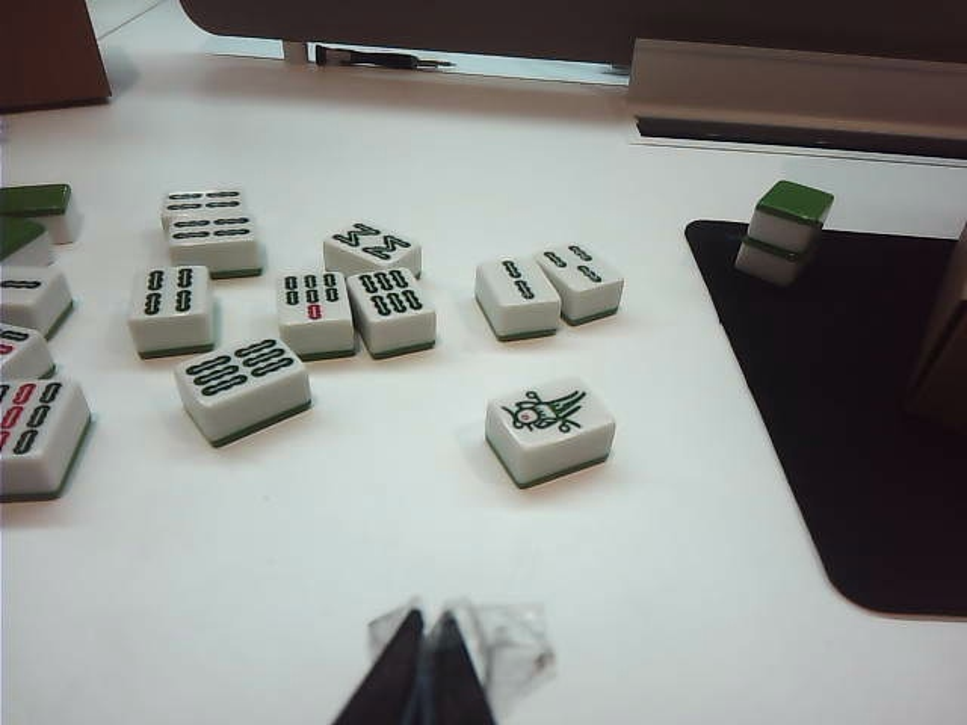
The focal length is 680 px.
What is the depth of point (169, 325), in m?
0.30
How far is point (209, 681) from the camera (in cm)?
20.2
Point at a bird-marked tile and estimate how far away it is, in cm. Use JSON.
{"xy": [552, 431], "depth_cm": 26.3}
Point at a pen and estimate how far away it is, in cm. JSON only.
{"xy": [380, 62], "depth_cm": 68.9}
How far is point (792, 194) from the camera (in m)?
0.39
